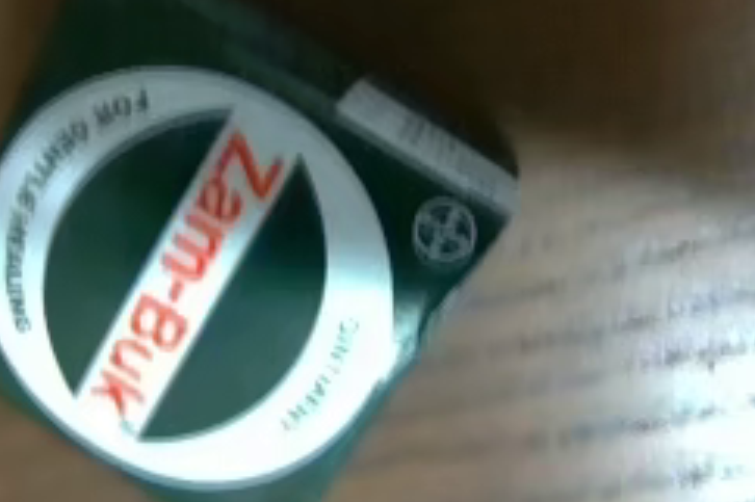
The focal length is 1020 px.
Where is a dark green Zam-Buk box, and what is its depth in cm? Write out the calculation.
Pixel: (235, 226)
Opposite edges: (4, 142), (402, 369)
Size in the image = sqrt((402 - 4)^2 + (369 - 142)^2) = 458 px
Actual size ≈ 5.8 cm
Distance from the camera = focal length * actual size / size in the image = 1020 * 5.8 / 458 = 12.9 cm
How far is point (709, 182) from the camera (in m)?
0.139
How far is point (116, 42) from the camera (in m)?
0.126
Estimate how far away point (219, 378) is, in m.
0.130
